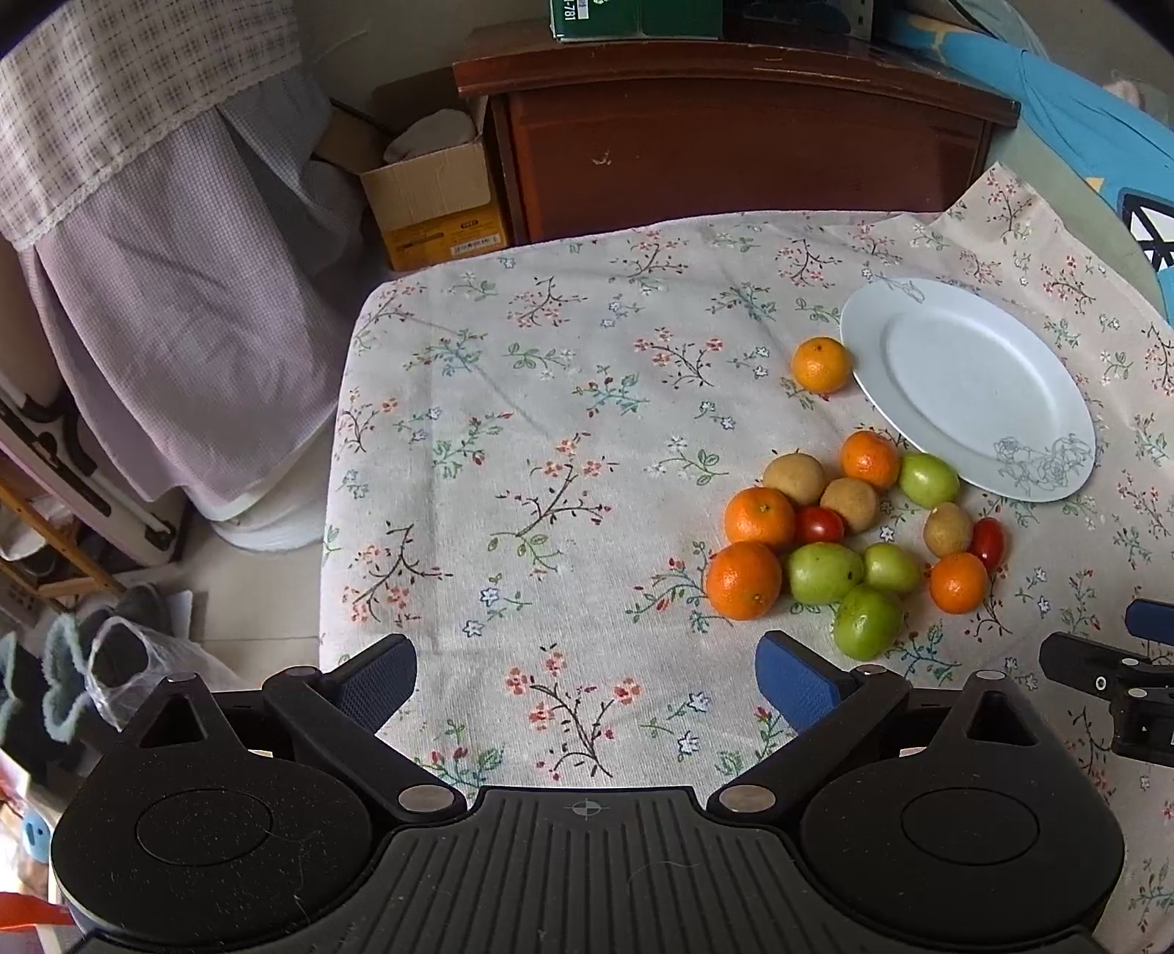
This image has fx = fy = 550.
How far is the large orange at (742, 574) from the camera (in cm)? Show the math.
Real span ~ 3.2 cm
Edge pixels: (742, 541), (742, 619)
Apparent span = 619 - 541 = 78 px
Depth = focal length * real span / apparent span = 550 * 3.2 / 78 = 22.6 cm
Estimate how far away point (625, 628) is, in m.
0.229
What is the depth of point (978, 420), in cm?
27.7
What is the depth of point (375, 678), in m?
0.111
